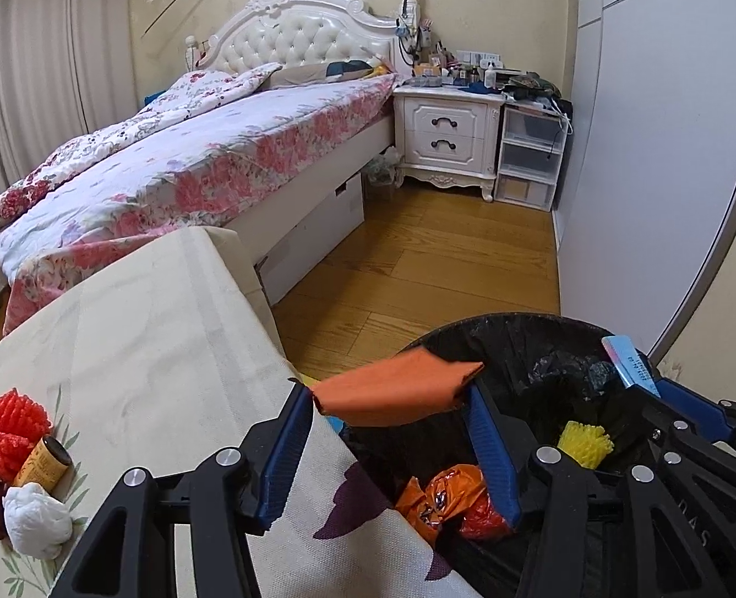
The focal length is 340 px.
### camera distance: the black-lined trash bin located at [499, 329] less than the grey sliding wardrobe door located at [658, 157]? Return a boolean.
True

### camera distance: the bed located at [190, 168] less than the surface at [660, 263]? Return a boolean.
False

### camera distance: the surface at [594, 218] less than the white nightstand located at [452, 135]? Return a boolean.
True

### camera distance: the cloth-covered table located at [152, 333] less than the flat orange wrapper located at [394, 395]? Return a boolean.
False

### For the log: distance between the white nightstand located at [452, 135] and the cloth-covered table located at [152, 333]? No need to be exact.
They're about 162 centimeters apart.

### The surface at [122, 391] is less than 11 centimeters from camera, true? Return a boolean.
False

